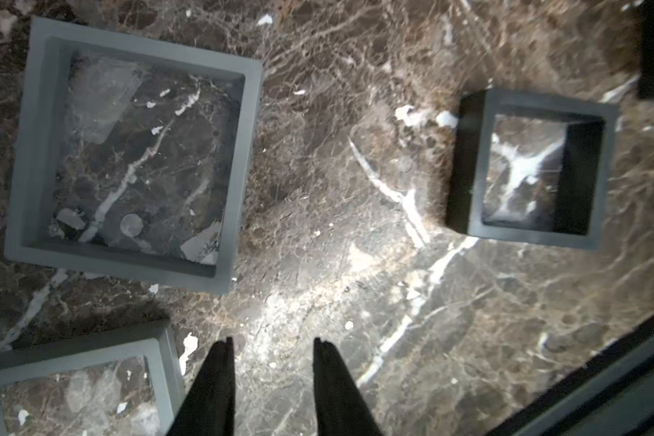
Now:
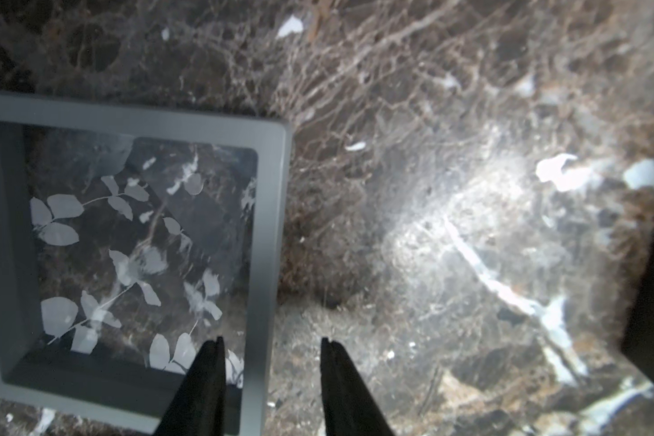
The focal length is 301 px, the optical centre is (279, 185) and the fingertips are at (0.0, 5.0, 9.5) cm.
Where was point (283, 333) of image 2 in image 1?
[247, 219]
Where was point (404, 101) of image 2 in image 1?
[326, 68]
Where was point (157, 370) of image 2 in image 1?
[147, 254]
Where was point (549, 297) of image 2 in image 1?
[406, 190]
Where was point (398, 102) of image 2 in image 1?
[323, 69]
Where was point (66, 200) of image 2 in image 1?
[95, 115]
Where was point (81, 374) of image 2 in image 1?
[85, 250]
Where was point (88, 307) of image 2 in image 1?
[97, 201]
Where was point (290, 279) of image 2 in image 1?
[255, 178]
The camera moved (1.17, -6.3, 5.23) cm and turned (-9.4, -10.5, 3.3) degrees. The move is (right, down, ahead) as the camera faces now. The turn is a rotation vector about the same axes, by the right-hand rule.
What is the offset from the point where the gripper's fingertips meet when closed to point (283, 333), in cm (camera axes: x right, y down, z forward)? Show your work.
Same point in image 1: (247, 219)
Lens distortion: small
Corrected for the turn = (247, 219) rotated by (9.4, 10.5, -3.3) degrees = (303, 170)
Parallax in y = 170 - 333 = -163 px
Pixels from centre = 170 - 185 = -15 px
Depth = (focal length * move down - pixels from centre * move ahead) / parallax = (301 * (-6.3) - (-15) * 5.23) / (-163) = (-1896.3 - (-78.45)) / (-163) = -1817.85 / (-163) = 11.2 cm
Right of the camera ~ 0.2 cm
Down from the camera ~ 5.2 cm
Offset = (right, down, depth) - fingertips = (0.2, 5.2, 11.2) - (0.0, 5.0, 9.5) = (0.2, 0.2, 1.7) cm
Would the fingertips close on that exact spot? maybe
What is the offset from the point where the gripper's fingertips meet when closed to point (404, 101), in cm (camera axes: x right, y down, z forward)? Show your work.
Same point in image 1: (326, 68)
Lens distortion: small, but non-square pixels can throw off triangulation
Estimated depth ~ 9.2 cm
Right of the camera ~ 3.8 cm
Down from the camera ~ -2.4 cm
Offset = (right, down, depth) - fingertips = (3.8, -2.4, 9.2) - (0.0, 5.0, 9.5) = (3.8, -7.4, -0.3) cm
Would the fingertips close on that exact spot? no
